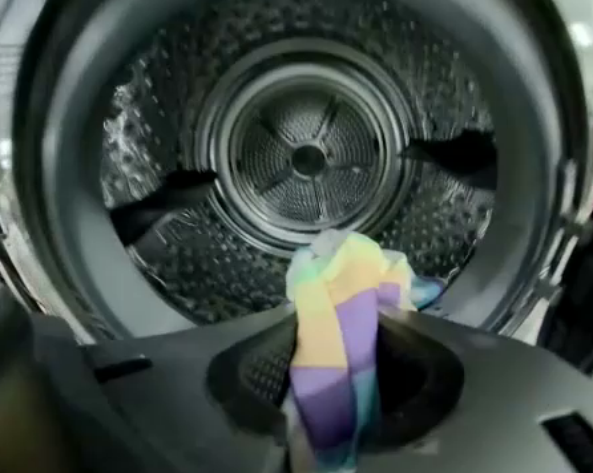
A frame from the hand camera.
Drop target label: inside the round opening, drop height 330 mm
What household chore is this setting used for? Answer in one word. Laundry
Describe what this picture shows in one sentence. A gripper holds a multicoloured piece of fabric in front of the open metal drum of a laundry machine.
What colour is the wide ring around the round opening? Grey
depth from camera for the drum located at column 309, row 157 50.9 centimetres
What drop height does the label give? The label gives a drop height of 330 mm.
